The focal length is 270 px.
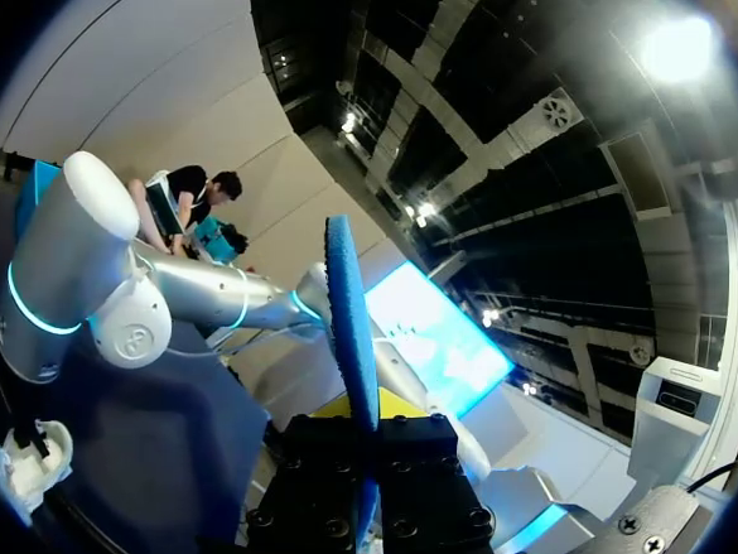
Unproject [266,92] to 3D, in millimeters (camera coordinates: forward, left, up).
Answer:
(1940, 964, 1742)

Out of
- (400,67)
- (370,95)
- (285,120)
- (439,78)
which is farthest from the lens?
(370,95)

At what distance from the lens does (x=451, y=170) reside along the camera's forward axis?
496.4cm

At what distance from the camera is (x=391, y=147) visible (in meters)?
5.93

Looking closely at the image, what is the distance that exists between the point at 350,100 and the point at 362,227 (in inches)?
212.46

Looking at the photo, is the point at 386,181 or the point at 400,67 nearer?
the point at 400,67

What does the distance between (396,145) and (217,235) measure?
526.4 centimetres

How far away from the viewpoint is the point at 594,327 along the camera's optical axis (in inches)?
153.99

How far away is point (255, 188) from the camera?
2.32 metres

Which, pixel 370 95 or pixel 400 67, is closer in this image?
pixel 400 67

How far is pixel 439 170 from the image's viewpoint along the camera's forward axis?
5.28 m

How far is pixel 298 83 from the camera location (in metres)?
5.21

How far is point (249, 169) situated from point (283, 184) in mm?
427

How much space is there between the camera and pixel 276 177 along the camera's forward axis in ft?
7.75

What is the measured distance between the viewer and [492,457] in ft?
6.39

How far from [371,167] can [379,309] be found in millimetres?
6286

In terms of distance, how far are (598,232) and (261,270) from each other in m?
4.62

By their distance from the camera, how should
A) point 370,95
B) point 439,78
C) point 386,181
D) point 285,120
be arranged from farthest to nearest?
point 386,181 → point 370,95 → point 439,78 → point 285,120

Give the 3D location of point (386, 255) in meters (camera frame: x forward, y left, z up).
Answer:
(2.181, -0.144, 0.176)

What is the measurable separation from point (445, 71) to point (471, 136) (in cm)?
126.8

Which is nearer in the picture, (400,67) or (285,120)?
(285,120)

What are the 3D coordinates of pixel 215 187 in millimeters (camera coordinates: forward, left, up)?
(1620, 1109, 654)

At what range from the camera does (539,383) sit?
20.467 feet
